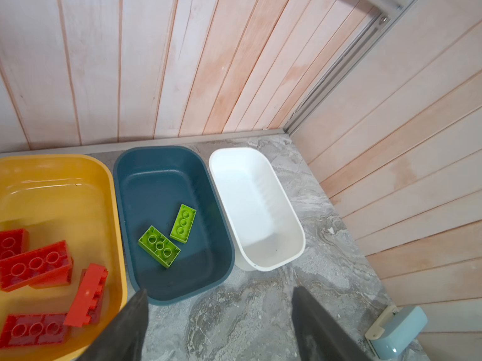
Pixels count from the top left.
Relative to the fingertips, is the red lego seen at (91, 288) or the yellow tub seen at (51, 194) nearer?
The red lego

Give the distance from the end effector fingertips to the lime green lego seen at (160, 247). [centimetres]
Roughly 28.3 cm

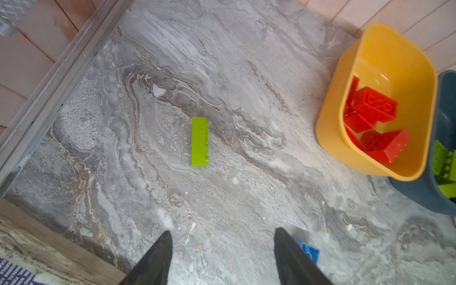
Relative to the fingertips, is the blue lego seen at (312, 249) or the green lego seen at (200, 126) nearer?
The green lego

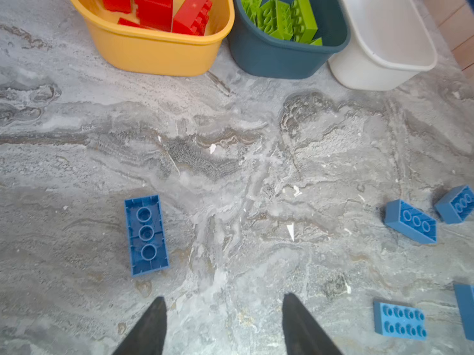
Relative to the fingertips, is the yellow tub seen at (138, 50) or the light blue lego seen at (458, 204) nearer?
The yellow tub

